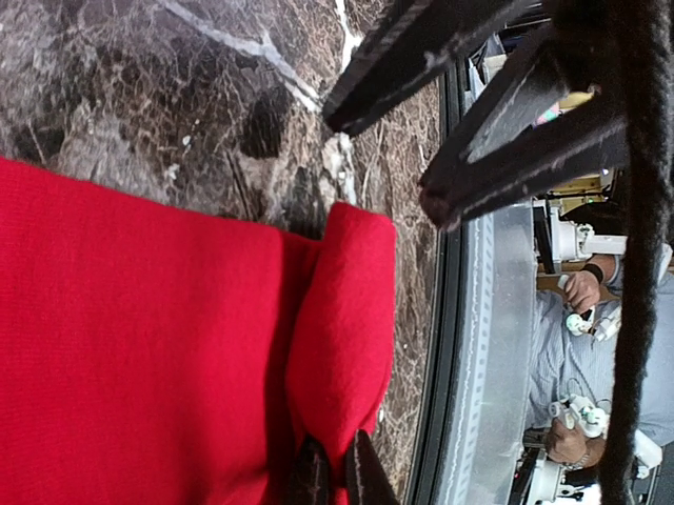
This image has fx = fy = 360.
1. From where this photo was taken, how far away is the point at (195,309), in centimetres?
roughly 7cm
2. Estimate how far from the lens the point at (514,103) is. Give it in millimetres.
roughly 69mm
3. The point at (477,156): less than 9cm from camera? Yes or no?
yes
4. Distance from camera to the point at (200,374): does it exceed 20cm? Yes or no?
no
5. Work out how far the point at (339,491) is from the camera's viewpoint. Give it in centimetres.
roughly 7cm
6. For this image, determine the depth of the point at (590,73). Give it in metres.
roughly 0.07m
